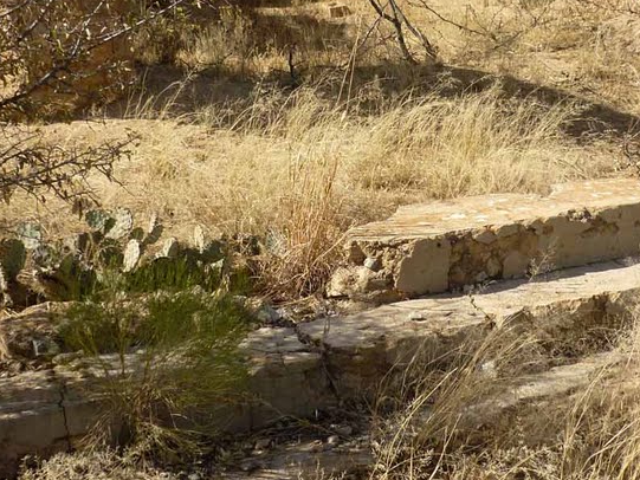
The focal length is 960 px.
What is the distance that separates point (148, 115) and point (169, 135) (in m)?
0.82

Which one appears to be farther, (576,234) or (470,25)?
(470,25)

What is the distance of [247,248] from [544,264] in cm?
133

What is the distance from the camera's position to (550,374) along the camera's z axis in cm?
368

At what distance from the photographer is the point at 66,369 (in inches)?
134

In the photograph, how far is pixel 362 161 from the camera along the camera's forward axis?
17.3 ft

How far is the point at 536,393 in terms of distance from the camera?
137 inches

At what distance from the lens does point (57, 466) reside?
9.86 ft

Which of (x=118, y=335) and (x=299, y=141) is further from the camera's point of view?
(x=299, y=141)

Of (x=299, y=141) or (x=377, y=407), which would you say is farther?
(x=299, y=141)

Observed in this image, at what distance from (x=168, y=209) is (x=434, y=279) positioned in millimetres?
1466

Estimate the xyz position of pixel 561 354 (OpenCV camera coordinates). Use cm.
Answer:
(98, 46, 391)

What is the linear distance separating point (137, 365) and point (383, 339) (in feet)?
2.99

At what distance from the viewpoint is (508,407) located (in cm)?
336

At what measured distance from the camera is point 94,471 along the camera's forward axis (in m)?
3.04

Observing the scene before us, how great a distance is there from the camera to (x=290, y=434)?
11.3ft

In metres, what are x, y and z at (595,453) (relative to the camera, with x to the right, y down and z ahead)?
(0.86, 0.67, 3.02)

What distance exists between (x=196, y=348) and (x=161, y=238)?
1.20 meters

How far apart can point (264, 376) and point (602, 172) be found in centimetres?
309

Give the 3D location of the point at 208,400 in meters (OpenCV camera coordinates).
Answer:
(-0.36, 0.52, 3.26)

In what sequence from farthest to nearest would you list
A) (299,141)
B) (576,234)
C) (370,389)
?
(299,141) > (576,234) > (370,389)

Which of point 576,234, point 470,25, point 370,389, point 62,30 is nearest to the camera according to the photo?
point 62,30

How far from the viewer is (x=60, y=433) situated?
3197 millimetres
